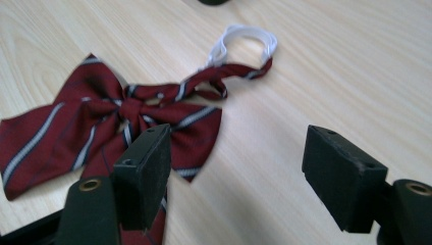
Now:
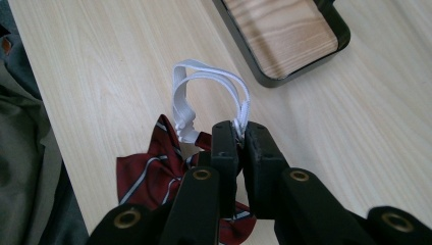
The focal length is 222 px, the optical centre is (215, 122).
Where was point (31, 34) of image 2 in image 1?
out of view
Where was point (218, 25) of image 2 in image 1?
out of view
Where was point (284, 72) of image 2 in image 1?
out of view
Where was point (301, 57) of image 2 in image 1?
out of view
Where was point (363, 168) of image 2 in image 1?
[336, 51]
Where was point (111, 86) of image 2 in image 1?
[31, 37]
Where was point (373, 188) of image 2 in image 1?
[354, 64]
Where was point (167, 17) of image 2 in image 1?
out of view
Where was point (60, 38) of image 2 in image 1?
out of view
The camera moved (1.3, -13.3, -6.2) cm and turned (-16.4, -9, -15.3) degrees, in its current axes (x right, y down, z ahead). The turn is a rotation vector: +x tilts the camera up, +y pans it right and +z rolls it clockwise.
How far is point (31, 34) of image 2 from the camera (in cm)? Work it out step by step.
Match in image 1: out of view, so can't triangulate
Estimated depth ≈ 26.6 cm
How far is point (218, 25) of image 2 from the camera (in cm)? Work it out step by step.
Match in image 1: out of view, so can't triangulate
Estimated depth ≈ 25.5 cm
